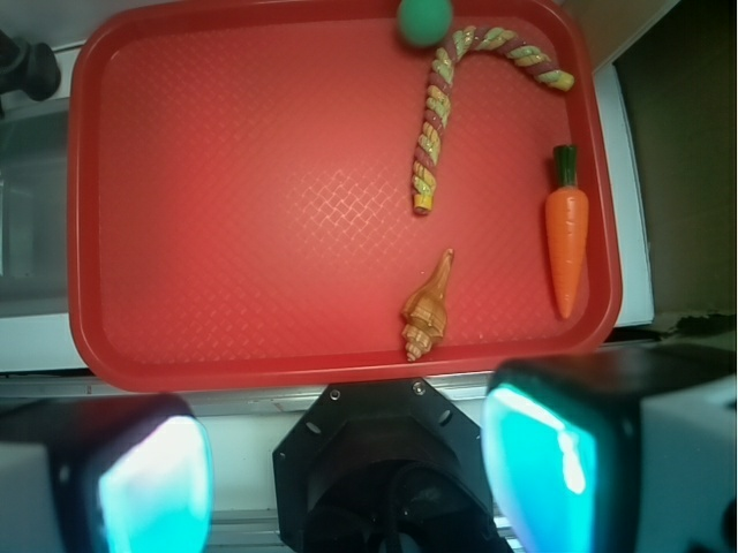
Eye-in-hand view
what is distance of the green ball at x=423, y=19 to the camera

27.3 cm

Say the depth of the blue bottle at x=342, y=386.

I can't see the blue bottle here.

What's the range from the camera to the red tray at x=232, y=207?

29.7 cm

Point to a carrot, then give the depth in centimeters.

x=565, y=236, 27.7 cm

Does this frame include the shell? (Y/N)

Y

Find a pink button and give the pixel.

I can't find the pink button in this picture.

